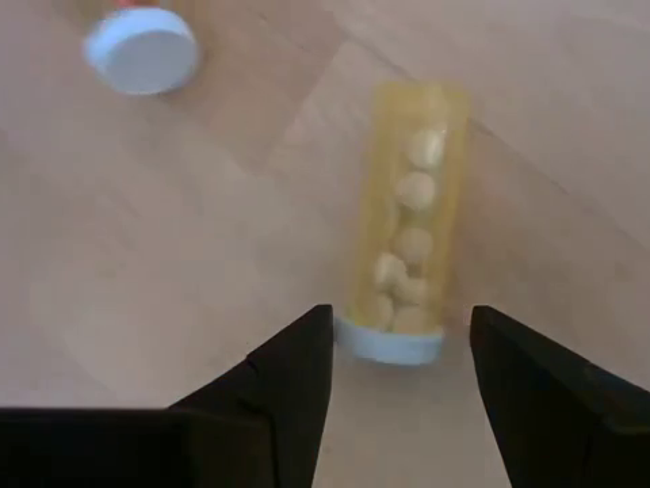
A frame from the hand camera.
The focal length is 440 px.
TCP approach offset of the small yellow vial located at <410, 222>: 0.8 in
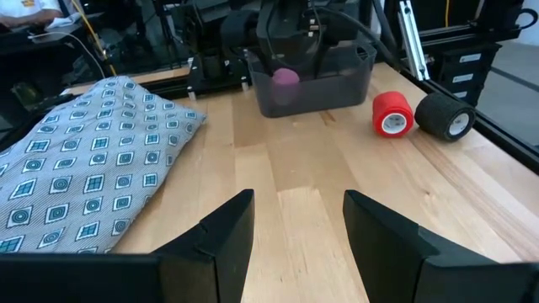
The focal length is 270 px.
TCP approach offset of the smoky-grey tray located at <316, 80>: 13.6 in
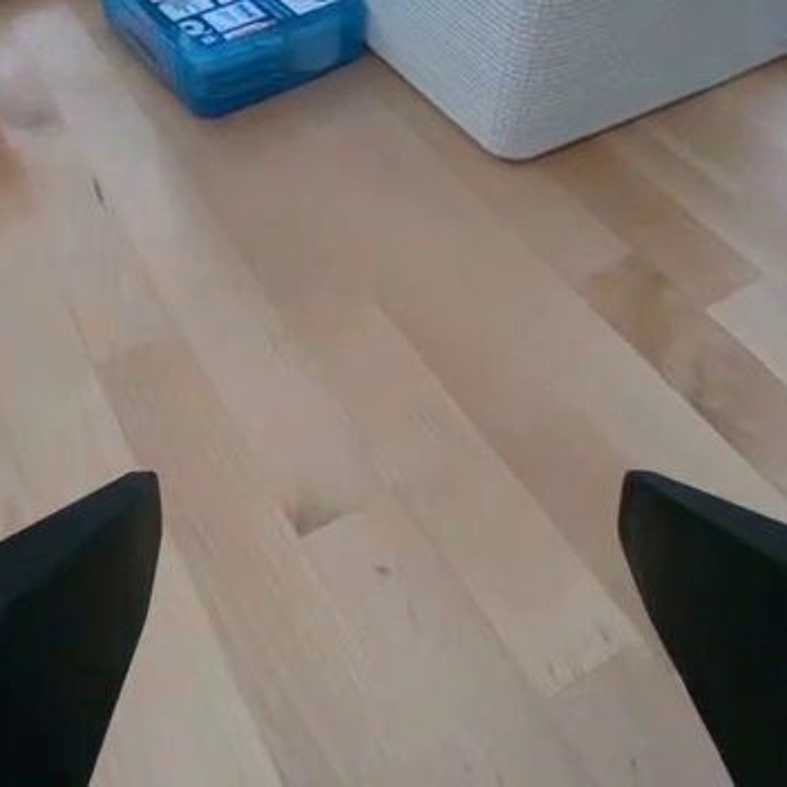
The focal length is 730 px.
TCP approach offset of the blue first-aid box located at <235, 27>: 15.8 in
